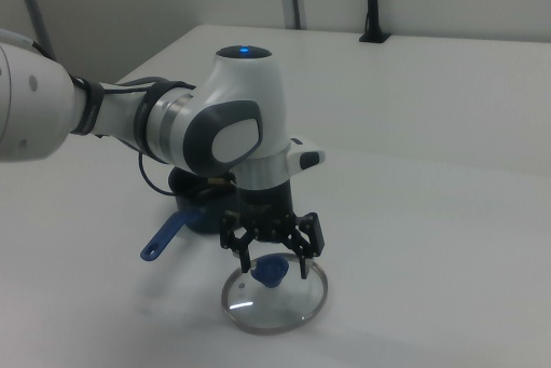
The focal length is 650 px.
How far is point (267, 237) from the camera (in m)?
0.929
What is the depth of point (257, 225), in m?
0.921
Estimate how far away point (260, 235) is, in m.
0.931
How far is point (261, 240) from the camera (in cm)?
93.4
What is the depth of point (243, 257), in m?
0.962
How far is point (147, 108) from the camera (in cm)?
78.4
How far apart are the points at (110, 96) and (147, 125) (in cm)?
5.4
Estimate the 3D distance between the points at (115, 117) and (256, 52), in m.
0.186
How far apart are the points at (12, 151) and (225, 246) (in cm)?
42.6
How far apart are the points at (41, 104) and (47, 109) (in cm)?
0.8
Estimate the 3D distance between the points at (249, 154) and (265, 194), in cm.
6.6
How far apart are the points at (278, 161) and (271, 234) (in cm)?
12.3
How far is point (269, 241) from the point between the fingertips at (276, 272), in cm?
6.6
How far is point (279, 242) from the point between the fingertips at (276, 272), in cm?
6.8
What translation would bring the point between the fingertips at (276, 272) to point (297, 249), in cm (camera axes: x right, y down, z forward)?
2.9, -3.9, -5.0
